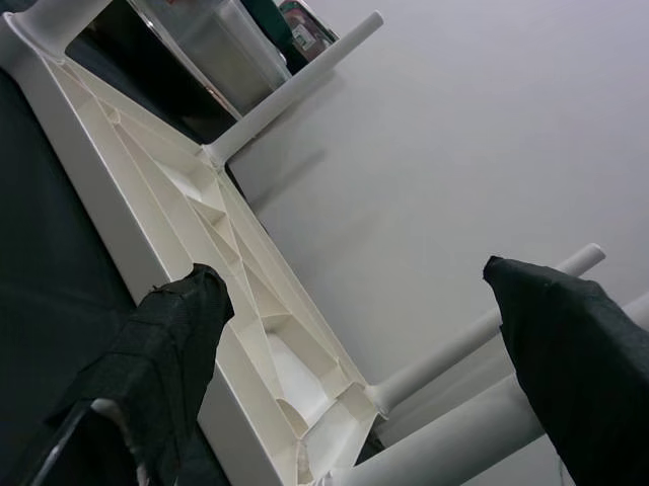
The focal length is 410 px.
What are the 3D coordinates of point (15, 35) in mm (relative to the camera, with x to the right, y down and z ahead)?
(-266, -172, 343)

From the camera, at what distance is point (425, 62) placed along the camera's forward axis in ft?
2.669

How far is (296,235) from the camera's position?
778mm

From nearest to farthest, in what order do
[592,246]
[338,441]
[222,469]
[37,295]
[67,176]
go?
[37,295] < [222,469] < [67,176] < [338,441] < [592,246]

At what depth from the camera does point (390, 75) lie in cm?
83.0

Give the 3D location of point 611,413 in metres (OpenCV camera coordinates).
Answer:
(0.044, 0.027, 0.064)

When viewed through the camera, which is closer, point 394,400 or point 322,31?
point 394,400

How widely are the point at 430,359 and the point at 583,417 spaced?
542 mm

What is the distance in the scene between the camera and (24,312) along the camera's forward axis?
0.209 metres

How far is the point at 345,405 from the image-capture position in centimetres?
50.9

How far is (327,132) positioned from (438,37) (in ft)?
0.959

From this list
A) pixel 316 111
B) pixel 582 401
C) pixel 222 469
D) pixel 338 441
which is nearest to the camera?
pixel 582 401

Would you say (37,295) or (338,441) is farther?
(338,441)

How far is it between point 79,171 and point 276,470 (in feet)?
0.886

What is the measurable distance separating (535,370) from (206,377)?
0.228 feet

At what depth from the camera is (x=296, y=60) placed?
2.891ft

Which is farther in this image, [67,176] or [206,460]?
[67,176]

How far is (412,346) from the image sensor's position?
63.0 centimetres

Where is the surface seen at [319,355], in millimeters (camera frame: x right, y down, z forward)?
(-15, 153, 540)

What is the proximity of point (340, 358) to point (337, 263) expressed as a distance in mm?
200

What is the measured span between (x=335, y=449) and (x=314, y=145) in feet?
1.937

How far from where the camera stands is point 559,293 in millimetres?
77

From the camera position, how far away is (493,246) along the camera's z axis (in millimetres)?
649
